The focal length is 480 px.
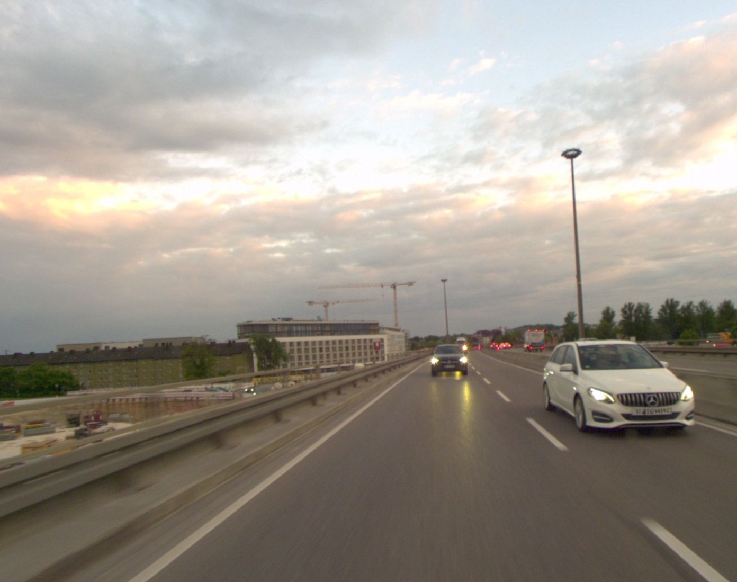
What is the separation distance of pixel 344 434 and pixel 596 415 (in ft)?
15.8

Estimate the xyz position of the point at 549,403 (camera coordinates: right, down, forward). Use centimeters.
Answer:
(401, 241, 988)

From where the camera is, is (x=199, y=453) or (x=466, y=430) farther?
(x=466, y=430)

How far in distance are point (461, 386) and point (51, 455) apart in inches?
1874

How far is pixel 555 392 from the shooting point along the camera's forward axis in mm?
9363

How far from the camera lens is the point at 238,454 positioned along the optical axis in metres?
7.22

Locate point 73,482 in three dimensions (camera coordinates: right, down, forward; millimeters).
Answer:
(-2386, 1594, 4251)

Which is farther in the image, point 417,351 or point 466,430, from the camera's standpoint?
point 417,351

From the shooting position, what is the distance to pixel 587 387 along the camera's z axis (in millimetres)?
8371

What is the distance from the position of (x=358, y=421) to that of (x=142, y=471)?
20.4ft

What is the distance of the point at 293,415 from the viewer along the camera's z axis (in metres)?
10.4

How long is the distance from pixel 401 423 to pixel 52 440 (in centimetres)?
5580

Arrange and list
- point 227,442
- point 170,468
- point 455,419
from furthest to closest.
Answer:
point 455,419, point 227,442, point 170,468

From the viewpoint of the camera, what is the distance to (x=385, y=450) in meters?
7.62

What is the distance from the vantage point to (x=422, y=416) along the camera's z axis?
11.1m

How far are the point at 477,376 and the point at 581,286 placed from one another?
58184 mm

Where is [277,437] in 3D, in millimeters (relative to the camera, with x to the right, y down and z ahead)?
(-1477, 2511, 8369)

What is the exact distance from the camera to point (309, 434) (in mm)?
9134

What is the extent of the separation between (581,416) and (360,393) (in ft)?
27.1

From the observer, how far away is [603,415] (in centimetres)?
804

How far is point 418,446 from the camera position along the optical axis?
7822mm

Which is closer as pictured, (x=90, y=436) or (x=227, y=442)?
(x=227, y=442)

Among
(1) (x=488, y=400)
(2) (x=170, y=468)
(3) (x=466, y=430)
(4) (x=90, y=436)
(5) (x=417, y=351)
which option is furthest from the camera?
(4) (x=90, y=436)
